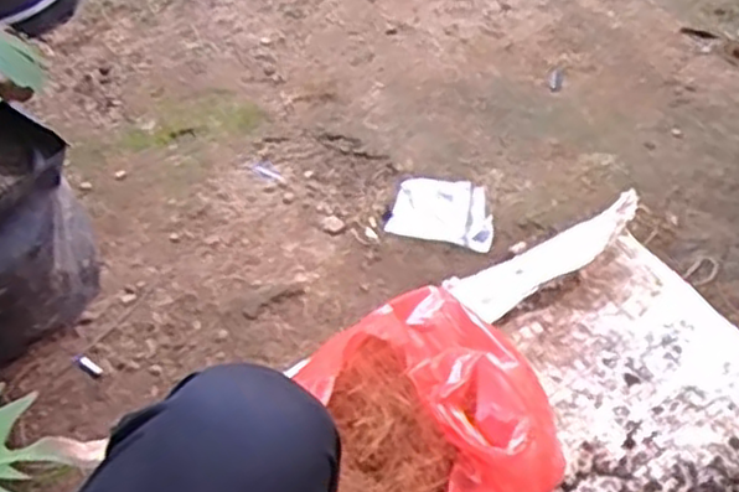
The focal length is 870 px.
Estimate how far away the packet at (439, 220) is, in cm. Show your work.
Opposite edges: (391, 206), (493, 228)
True size ≈ 14.3 cm
Size in pixels = √((493 − 391)² + (228 − 206)²) = 104 px
Distance from the camera = focal length × true size ÷ size in pixels = 870 × 14.3 ÷ 104 = 119.6 cm
